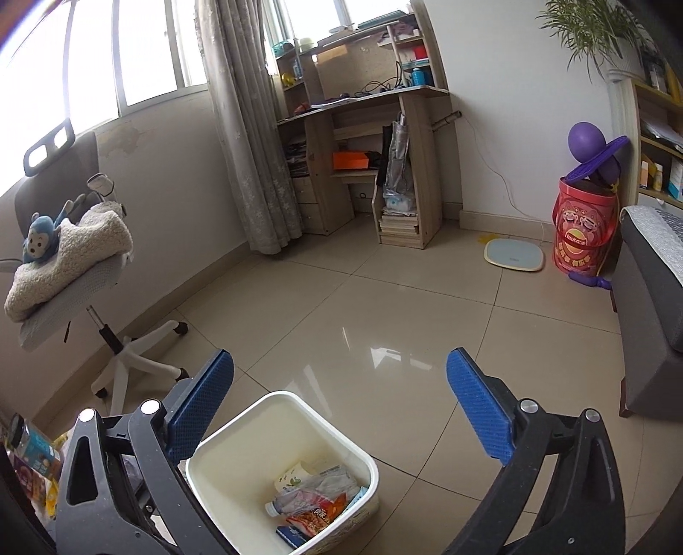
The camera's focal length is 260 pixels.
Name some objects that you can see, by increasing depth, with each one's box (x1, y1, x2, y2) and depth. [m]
- white trash bin: [187, 391, 379, 555]; 0.321 m
- clear plastic bottle: [266, 466, 359, 517]; 0.358 m
- white bathroom scale: [484, 238, 544, 272]; 0.949 m
- wooden desk: [278, 86, 450, 248]; 1.447 m

